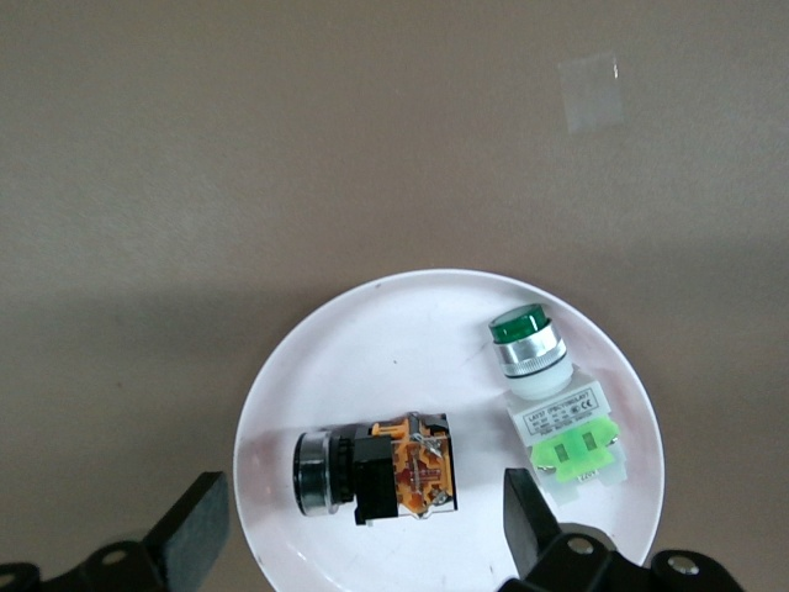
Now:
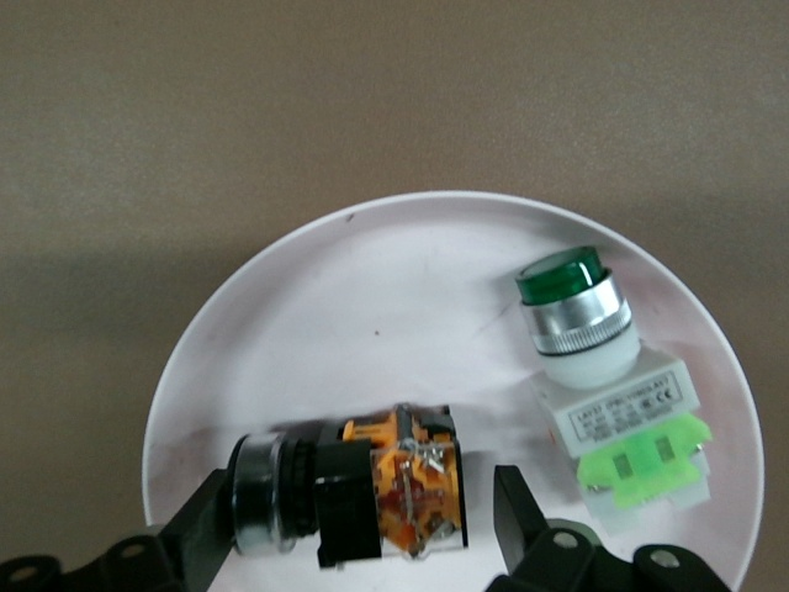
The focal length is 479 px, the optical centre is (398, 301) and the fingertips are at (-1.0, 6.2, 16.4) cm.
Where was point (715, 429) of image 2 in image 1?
[623, 427]
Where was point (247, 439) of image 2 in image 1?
[305, 435]
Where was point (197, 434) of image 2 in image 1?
[270, 433]
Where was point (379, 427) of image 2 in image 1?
[396, 427]
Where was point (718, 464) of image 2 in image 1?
[630, 452]
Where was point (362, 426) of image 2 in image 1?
[385, 427]
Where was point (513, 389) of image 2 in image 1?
[490, 401]
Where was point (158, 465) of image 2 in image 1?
[244, 453]
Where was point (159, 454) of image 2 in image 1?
[245, 445]
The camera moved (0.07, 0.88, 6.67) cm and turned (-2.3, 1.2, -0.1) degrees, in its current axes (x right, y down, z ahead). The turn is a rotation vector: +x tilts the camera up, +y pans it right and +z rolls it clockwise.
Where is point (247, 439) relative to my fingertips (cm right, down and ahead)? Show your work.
Same point in image 1: (305, 435)
Lens distortion: small
Corrected for the turn = (305, 435) rotated by (2.3, -1.2, 0.1) degrees = (295, 415)
Parallax in x = 295 - 247 = 48 px
Pixels from centre = 295 - 398 = -103 px
Depth = (focal length × move right - pixels from centre × move ahead) / parallax = (479 × 0.07 - (-103) × 6.67) / 48 = (33.53 - (-687.01)) / 48 = 720.54 / 48 = 15.0 cm
Right of the camera = (x - centre x) × depth / focal length = (247 - 398) × 15.0 / 479 = -4.7 cm
Down from the camera = (y - centre y) × depth / focal length = (439 - 301) × 15.0 / 479 = 4.3 cm
From the fingertips = (right, down, depth) - fingertips = (-4.7, 4.3, 15.0) - (-1.0, 6.2, 16.4) = (-3.7, -1.9, -1.4) cm
Is that point where the fingertips would close? no
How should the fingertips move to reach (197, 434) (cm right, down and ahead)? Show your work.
Same point in image 1: (270, 433)
Lens distortion: small
Corrected for the turn = (270, 433) rotated by (2.3, -1.2, 0.1) degrees = (260, 413)
Parallax in x = 260 - 197 = 63 px
Pixels from centre = 260 - 398 = -138 px
Depth = (focal length × move right - pixels from centre × move ahead) / parallax = (479 × 0.07 - (-138) × 6.67) / 63 = (33.53 - (-920.46)) / 63 = 953.99 / 63 = 15.1 cm
Right of the camera = (x - centre x) × depth / focal length = (197 - 398) × 15.1 / 479 = -6.3 cm
Down from the camera = (y - centre y) × depth / focal length = (434 - 301) × 15.1 / 479 = 4.2 cm
From the fingertips = (right, down, depth) - fingertips = (-6.3, 4.2, 15.1) - (-1.0, 6.2, 16.4) = (-5.3, -2.0, -1.3) cm
Is that point where the fingertips would close? no
